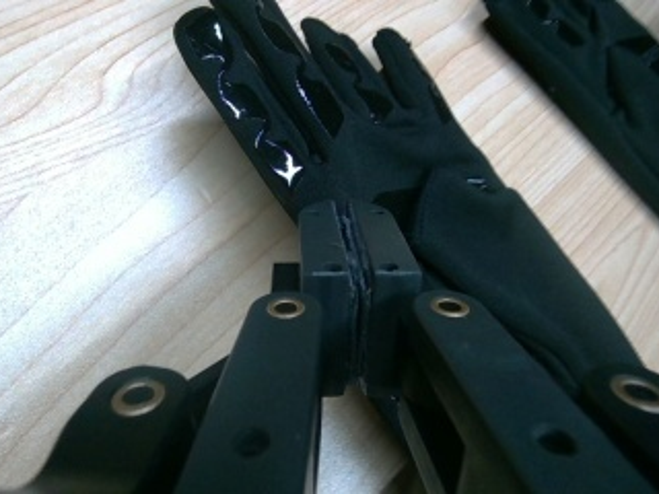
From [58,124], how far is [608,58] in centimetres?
24.6

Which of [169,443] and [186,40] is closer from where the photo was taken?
[169,443]

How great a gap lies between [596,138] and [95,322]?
0.703 feet

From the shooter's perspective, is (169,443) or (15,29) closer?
(169,443)

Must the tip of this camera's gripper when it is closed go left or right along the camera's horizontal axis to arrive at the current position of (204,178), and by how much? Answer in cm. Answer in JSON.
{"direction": "left", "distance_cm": 4.3}

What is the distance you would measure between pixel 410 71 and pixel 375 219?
0.094 meters

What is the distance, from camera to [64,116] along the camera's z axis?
0.126 metres

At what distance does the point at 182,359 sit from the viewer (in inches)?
4.44

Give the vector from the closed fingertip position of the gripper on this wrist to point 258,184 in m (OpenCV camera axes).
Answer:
(-0.028, -0.022, 0.027)

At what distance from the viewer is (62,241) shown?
113 millimetres

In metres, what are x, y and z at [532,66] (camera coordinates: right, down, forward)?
(0.094, -0.084, 0.211)

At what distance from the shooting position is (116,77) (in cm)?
13.6

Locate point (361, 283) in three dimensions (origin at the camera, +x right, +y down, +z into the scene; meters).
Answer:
(0.006, 0.007, 0.087)

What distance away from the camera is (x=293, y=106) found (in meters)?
0.129

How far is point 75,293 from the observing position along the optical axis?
11.0 cm

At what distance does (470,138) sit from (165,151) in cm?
11.1

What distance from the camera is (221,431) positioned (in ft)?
0.169

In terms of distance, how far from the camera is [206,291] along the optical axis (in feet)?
0.398

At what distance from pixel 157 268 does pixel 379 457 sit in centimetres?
7.9

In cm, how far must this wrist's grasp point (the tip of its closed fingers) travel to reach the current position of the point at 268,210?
3.7

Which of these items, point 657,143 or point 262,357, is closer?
point 262,357

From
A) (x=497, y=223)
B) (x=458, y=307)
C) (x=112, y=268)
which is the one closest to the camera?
(x=458, y=307)

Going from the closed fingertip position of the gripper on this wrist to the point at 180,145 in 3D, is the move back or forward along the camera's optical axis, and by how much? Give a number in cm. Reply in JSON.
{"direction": "forward", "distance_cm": 2.3}

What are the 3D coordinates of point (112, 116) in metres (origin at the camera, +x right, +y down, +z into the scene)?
(-0.065, -0.039, 0.131)

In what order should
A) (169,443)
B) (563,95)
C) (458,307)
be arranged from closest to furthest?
(169,443), (458,307), (563,95)

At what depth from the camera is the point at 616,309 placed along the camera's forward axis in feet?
0.562

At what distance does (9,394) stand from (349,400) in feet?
0.271
